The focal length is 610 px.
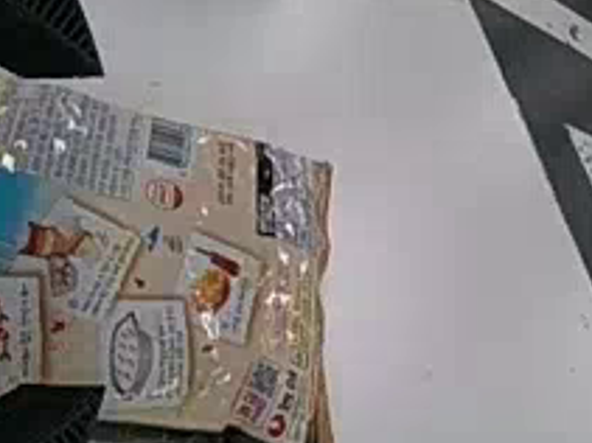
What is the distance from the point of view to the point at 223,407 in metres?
0.22

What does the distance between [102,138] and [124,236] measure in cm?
4.6

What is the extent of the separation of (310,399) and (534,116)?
103.25 inches

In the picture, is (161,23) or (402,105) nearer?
(161,23)

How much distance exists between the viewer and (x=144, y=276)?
0.22m

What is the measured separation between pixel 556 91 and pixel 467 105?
2.66 m

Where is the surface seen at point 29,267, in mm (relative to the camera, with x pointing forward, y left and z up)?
(204, 88, -15)

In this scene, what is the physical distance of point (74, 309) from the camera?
0.20m

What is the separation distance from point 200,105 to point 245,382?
0.21 metres

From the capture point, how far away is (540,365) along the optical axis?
412mm

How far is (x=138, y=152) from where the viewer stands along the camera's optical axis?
0.821 feet

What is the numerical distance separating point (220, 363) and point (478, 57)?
53.7cm

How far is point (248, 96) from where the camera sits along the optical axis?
41.3 centimetres

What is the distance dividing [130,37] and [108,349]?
0.24 m

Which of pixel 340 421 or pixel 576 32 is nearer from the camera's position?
pixel 340 421

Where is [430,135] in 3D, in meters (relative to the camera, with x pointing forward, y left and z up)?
(0.510, -0.113, 0.072)

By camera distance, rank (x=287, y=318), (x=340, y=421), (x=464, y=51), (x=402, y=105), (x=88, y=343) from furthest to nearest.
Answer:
(x=464, y=51) > (x=402, y=105) > (x=340, y=421) > (x=287, y=318) > (x=88, y=343)

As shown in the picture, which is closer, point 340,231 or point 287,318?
point 287,318

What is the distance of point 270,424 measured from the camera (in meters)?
0.23

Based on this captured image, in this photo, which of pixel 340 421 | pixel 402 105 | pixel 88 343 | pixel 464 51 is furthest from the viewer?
pixel 464 51

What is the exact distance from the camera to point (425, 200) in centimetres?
45.3

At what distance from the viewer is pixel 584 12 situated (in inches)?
157.64

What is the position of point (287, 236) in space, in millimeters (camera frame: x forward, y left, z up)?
(267, 3, -7)
